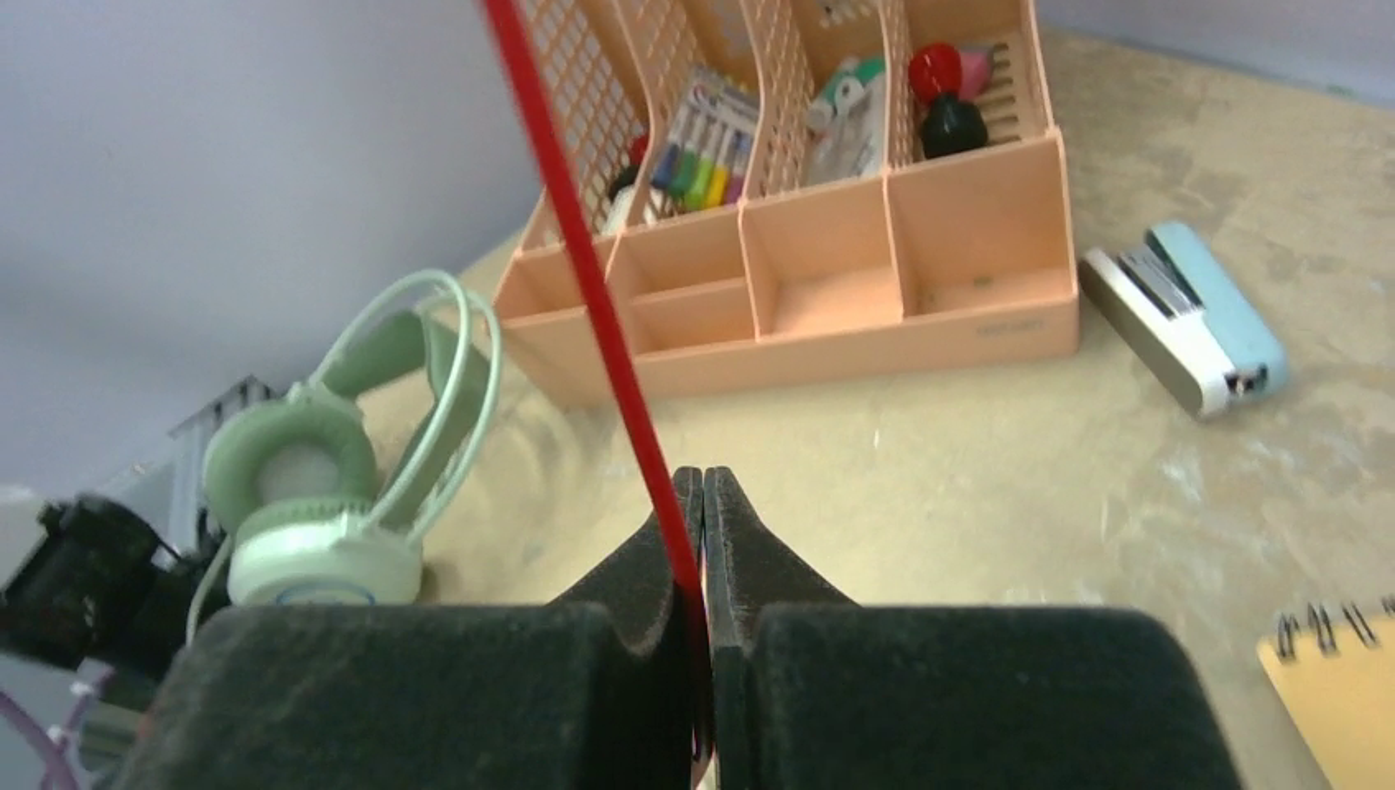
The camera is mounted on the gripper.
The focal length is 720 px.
[request] To push the blue-and-white stapler at (1160, 288) off the nearer of the photo's left and right edges, which side of it do I poke, right or left?
[reply] Left
[request] If you cropped rows off the top of the photo one at a time, which of the yellow spiral notebook at (1330, 650) or the blue-and-white stapler at (1160, 288) would disappear first?
[reply] The blue-and-white stapler
